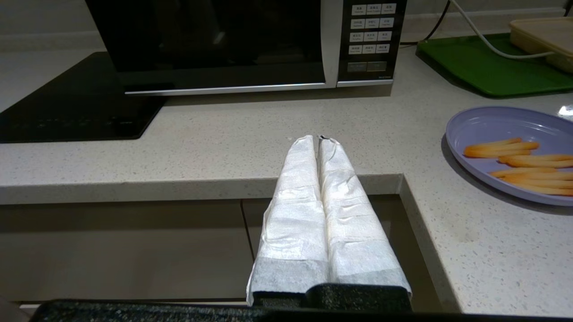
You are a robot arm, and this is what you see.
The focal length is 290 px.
> How far back from the lens is the spot at (377, 51)? Use meters. Round it. Number only.
0.46
> which of the spot at (523, 83) and the spot at (406, 125) does the camera see from farther away
spot at (523, 83)
> In terms of distance from the camera, does the spot at (233, 72) exceed the spot at (553, 263)? (yes/no)
yes
> What's farther from the viewpoint: the spot at (360, 68) or the spot at (543, 285)?
spot at (360, 68)
